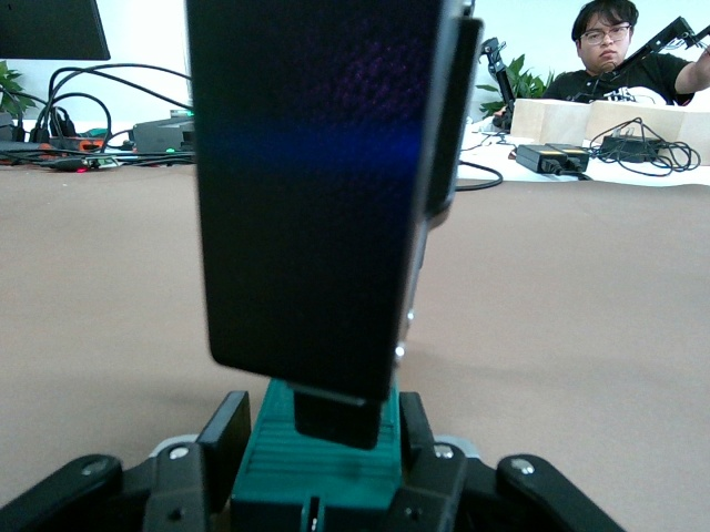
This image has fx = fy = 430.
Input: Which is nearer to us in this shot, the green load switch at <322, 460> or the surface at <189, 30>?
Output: the surface at <189, 30>
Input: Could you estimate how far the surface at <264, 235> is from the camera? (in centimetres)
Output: 7.6 centimetres
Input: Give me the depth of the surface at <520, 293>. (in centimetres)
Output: 27.4 centimetres
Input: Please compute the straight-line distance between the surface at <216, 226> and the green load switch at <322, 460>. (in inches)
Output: 2.8 inches
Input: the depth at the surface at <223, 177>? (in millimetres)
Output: 73 millimetres
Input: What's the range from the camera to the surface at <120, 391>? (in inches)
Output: 7.2 inches
